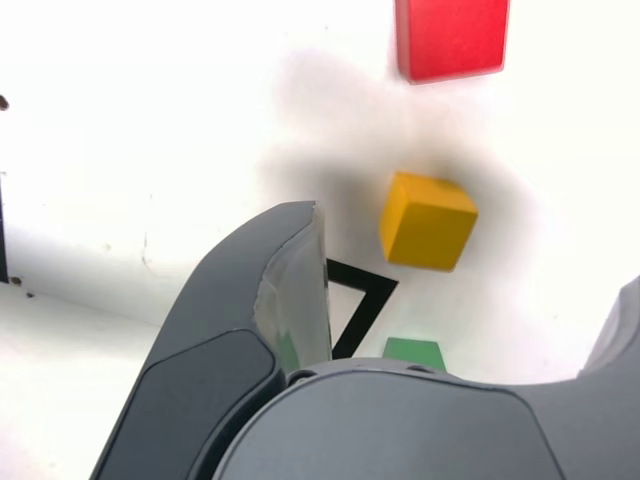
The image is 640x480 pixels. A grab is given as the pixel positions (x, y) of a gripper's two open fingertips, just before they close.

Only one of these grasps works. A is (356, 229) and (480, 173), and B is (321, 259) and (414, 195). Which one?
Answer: A

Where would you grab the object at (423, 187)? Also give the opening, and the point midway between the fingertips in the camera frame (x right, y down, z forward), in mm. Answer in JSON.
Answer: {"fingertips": [[364, 173], [468, 247]], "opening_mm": 86, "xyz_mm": [62, -17, 237]}

